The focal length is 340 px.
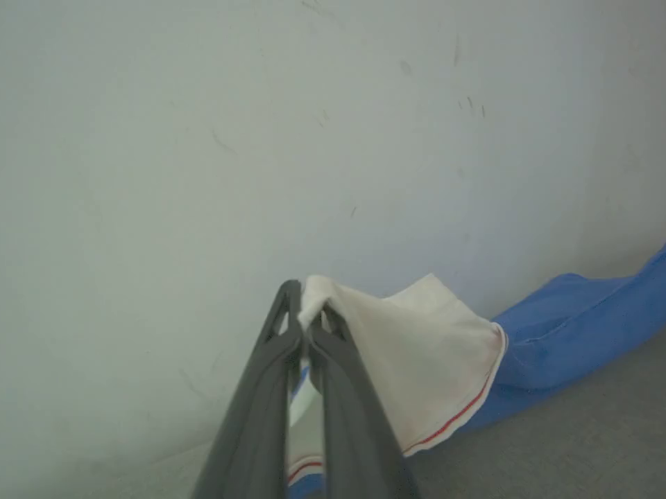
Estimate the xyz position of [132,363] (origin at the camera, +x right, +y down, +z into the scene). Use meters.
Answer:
(-0.210, 0.120, 0.349)

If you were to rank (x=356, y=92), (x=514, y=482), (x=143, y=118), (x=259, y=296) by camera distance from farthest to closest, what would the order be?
(x=259, y=296) → (x=356, y=92) → (x=143, y=118) → (x=514, y=482)

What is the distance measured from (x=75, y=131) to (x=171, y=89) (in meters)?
0.08

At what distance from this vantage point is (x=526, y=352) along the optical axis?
0.24 m

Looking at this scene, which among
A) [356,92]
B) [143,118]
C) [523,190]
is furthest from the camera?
[523,190]

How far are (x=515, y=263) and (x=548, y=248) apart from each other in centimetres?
5.7

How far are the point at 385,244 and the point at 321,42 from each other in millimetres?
214

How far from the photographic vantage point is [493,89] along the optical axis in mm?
364

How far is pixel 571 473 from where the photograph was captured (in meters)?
0.22

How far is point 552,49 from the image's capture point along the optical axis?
0.37 m

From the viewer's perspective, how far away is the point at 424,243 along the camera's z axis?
0.41 meters

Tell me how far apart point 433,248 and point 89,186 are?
0.36 m

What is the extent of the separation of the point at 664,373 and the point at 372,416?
0.33 metres

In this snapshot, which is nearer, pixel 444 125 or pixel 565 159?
pixel 444 125

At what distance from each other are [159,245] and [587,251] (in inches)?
22.78

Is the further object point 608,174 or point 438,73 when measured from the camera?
point 608,174

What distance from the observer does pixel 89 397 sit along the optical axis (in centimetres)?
34.8

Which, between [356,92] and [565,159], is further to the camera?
[565,159]

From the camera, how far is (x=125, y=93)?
25.4 centimetres

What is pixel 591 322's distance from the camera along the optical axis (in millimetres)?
258

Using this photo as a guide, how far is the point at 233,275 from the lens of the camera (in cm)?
34.7

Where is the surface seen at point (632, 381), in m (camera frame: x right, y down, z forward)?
(0.228, 0.101, 0.266)

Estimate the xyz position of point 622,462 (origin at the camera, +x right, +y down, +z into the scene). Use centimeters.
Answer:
(18.0, 13.3, 21.5)
